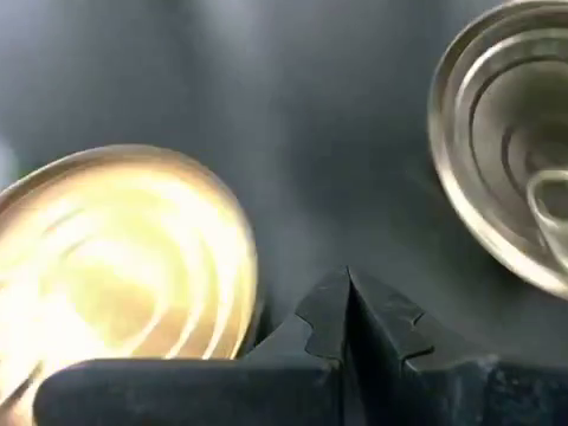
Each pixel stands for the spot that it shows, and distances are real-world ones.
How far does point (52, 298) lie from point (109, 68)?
0.374ft

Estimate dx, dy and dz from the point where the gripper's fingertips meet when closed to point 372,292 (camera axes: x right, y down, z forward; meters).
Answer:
(0.000, -0.003, -0.025)

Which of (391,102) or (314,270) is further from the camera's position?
(391,102)

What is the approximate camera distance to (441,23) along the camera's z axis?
17.9 cm

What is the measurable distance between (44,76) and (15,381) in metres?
0.14

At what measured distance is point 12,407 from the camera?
0.336ft

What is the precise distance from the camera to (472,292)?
0.13 metres

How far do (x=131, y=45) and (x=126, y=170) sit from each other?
0.304 ft

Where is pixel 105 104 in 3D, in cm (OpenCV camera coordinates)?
(-7.7, -4.7, 17.3)

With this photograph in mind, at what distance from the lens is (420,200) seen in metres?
0.15

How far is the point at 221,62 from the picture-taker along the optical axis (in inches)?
7.00

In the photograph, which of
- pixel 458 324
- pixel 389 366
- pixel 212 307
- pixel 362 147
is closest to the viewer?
pixel 389 366

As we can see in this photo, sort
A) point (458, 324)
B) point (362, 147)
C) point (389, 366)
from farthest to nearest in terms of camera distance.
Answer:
point (362, 147), point (458, 324), point (389, 366)

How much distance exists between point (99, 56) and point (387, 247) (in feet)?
0.51

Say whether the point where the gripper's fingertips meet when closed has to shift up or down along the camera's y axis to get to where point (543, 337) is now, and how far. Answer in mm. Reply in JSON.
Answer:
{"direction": "down", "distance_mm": 24}

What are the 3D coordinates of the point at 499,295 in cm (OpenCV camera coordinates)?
(7.8, 3.0, 13.2)

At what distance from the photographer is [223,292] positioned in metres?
0.11

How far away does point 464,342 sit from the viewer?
0.201ft

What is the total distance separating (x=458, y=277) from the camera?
13.6 cm

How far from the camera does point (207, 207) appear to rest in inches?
4.66

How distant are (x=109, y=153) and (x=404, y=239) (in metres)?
0.11

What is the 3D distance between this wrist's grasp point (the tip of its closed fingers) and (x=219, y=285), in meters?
0.04

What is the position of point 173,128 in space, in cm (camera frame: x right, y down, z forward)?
(-4.6, -3.6, 16.7)

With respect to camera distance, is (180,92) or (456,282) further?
(180,92)

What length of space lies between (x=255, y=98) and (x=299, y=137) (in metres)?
0.03

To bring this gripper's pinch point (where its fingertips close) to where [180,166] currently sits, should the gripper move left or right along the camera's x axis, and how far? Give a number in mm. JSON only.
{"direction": "left", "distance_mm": 51}

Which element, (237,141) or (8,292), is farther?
(237,141)
